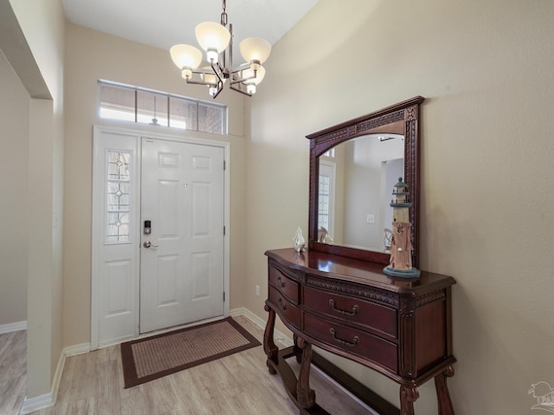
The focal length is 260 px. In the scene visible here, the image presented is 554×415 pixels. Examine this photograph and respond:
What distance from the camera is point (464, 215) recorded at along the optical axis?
1341 mm

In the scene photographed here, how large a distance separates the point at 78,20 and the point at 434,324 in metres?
3.65

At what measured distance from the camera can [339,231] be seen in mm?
1977

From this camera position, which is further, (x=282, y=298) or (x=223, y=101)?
(x=223, y=101)

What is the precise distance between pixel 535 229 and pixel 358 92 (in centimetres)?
132

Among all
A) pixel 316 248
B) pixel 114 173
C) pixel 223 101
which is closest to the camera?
pixel 316 248

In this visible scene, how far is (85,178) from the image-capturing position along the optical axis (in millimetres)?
2455

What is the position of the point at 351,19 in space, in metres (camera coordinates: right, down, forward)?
(0.56, -1.40, 1.97)

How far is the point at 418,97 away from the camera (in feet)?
4.89

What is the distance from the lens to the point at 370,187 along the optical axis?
1.80 m

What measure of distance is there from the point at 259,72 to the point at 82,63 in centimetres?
201

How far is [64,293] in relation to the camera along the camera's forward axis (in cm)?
237

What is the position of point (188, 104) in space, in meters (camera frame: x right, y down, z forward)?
(-1.05, -1.21, 3.07)

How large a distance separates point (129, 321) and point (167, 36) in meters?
2.93

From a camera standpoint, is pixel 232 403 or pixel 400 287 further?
pixel 232 403

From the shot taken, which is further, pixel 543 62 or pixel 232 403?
pixel 232 403

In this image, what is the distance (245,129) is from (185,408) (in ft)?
9.27

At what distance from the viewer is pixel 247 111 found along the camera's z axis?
10.8ft

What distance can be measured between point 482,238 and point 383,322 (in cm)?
63

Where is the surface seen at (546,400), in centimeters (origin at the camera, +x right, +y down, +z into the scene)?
(110, 79, 109)

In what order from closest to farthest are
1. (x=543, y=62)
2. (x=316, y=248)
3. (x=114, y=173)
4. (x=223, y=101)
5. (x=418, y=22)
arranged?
1. (x=543, y=62)
2. (x=418, y=22)
3. (x=316, y=248)
4. (x=114, y=173)
5. (x=223, y=101)

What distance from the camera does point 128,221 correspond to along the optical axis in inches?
105

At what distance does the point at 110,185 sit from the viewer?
258cm
